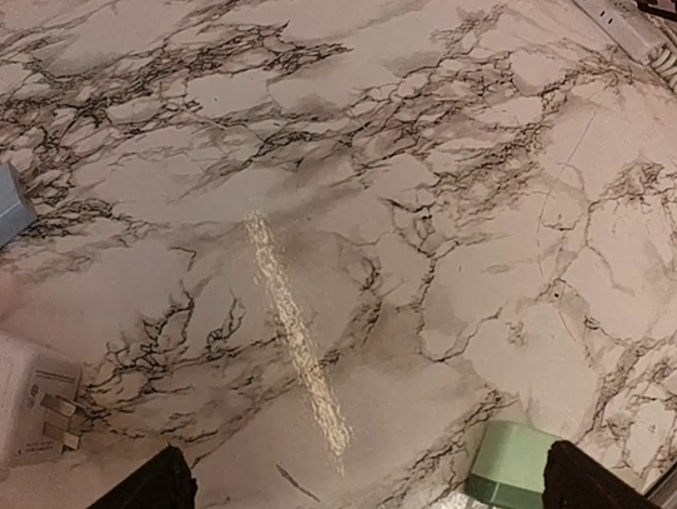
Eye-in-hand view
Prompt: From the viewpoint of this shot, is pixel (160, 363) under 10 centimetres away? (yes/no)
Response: no

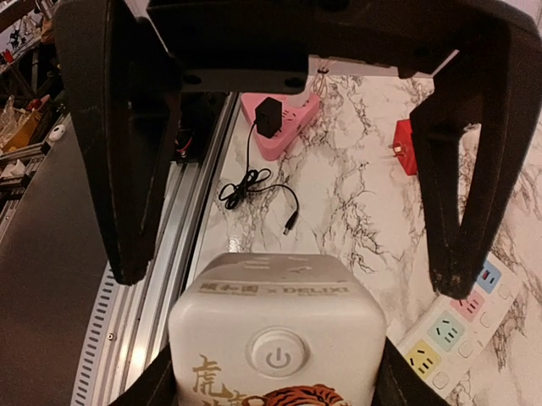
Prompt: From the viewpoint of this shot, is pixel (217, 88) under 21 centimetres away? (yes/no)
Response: yes

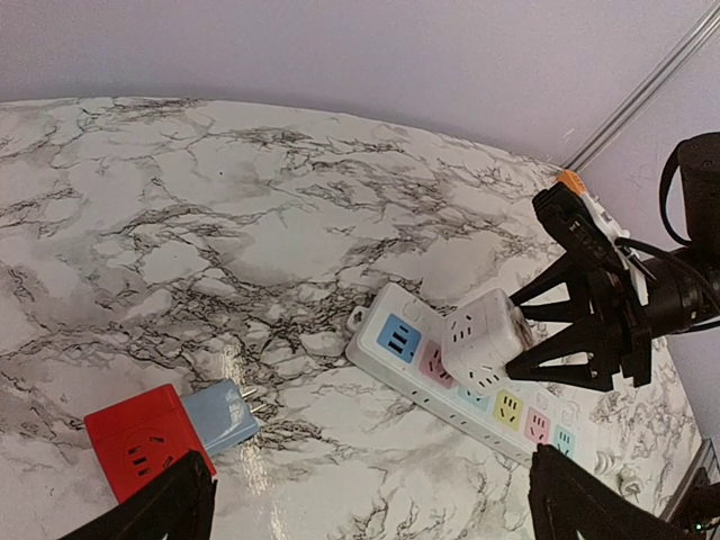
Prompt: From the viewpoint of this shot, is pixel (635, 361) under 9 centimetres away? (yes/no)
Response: no

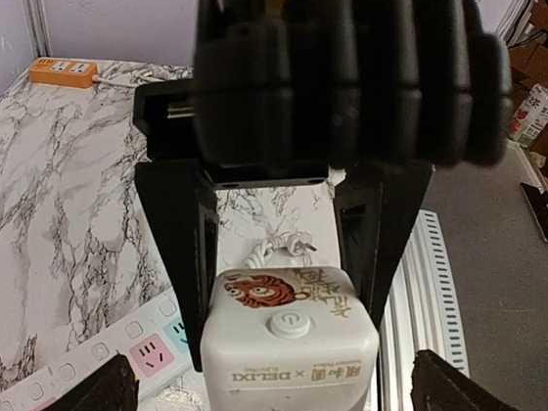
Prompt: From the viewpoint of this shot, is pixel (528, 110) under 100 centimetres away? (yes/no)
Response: yes

